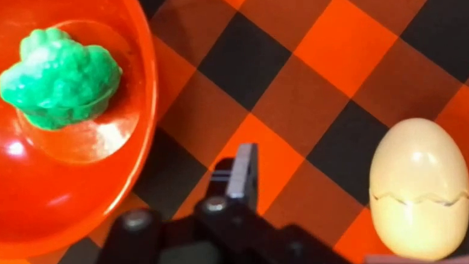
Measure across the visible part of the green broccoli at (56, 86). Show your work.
True span ≈ 5.1 cm
Edge pixels: (33, 124), (82, 45)
Span in the image = √((82 - 33)² + (124 - 45)²) = 93 px
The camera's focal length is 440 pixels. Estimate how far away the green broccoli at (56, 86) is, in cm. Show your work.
Distance from the camera = focal length × true span / span in the image = 440 × 5.1 / 93 = 24.1 cm
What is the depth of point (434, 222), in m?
0.189
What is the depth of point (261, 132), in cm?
25.2
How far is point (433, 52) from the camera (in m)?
0.232
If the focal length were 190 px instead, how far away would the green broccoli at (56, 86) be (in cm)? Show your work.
Distance from the camera = focal length × true span / span in the image = 190 × 5.1 / 93 = 10.4 cm
